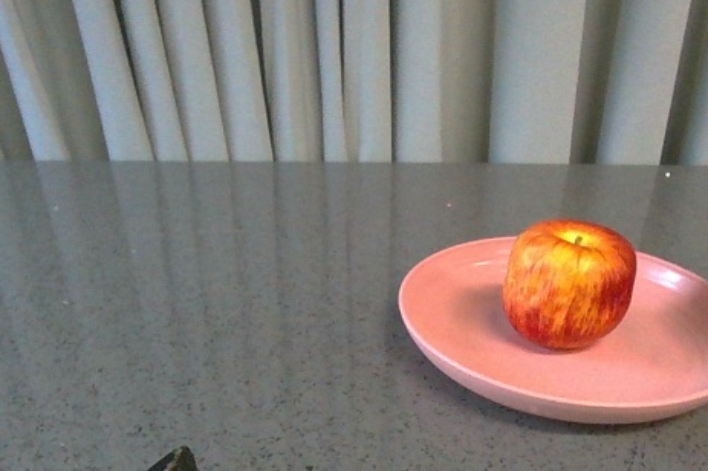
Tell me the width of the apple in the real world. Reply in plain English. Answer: To grasp the apple, the gripper must open about 0.067m.
